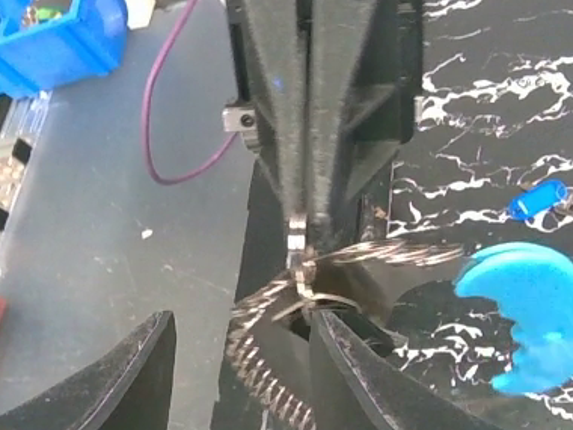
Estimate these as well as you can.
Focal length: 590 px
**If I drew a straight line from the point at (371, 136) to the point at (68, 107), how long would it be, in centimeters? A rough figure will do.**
74 cm

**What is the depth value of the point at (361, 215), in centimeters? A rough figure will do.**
59 cm

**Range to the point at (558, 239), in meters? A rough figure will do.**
0.50 m

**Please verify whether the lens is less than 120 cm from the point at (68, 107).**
Yes

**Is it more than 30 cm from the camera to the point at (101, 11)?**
Yes

